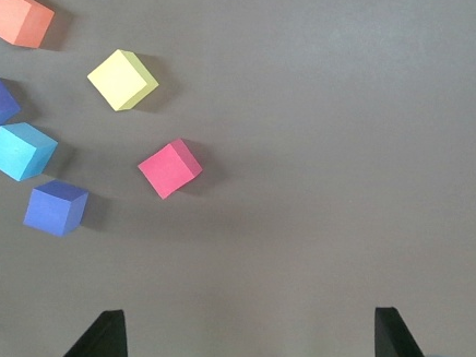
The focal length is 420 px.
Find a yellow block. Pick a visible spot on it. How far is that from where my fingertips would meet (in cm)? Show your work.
Where the fingertips would meet: pixel (251, 316), depth ~ 16.4 cm
Yellow block: pixel (121, 79), depth ~ 58.6 cm
Ahead = object depth - fingertip depth = 58.6 - 16.4 = 42.2 cm
Right of the fingertips ~ -20.8 cm
Down from the fingertips ~ -17.5 cm
Distance = sqrt(ahead**2 + right**2 + down**2) = sqrt(42.2**2 + (-20.8)**2 + (-17.5)**2) = 50.2 cm
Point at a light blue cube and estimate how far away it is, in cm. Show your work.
Location: (20, 152)
Opposite edges: (5, 173), (34, 128)
Size in pixels = sqrt((34 - 5)**2 + (173 - 128)**2) = 54 px
Physical size ~ 7.8 cm
Distance = focal length * physical size / size in pixels = 420 * 7.8 / 54 = 60.7 cm
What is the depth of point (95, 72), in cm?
58.5
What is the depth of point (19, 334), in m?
0.73
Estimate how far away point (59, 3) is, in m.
0.63
